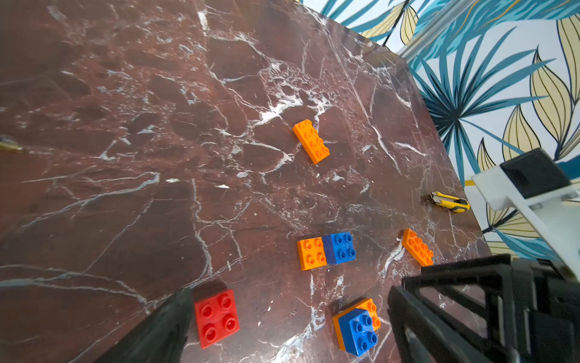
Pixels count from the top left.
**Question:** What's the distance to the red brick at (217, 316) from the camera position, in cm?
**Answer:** Along the camera's viewing axis, the red brick at (217, 316) is 17.1 centimetres out.

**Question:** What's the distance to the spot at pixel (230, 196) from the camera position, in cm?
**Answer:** Along the camera's viewing axis, the spot at pixel (230, 196) is 23.1 centimetres out.

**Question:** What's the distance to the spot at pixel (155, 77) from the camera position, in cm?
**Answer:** Along the camera's viewing axis, the spot at pixel (155, 77) is 23.6 centimetres out.

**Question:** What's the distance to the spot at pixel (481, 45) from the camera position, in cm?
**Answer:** Along the camera's viewing axis, the spot at pixel (481, 45) is 54.4 centimetres out.

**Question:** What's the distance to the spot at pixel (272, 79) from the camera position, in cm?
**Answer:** Along the camera's viewing axis, the spot at pixel (272, 79) is 33.2 centimetres out.

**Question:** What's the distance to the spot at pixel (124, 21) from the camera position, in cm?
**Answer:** Along the camera's viewing axis, the spot at pixel (124, 21) is 24.0 centimetres out.

